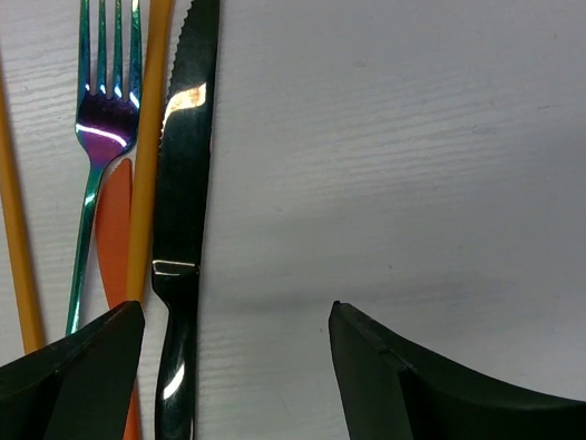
Of the two sideways gaps around the iridescent fork seen at x=107, y=116, is the gap to the left border the smaller one?
yes

If a grasp were aimed at the exact centre of this view, on which side of the black serrated knife seen at x=184, y=157 would the gripper close, right or left?
right

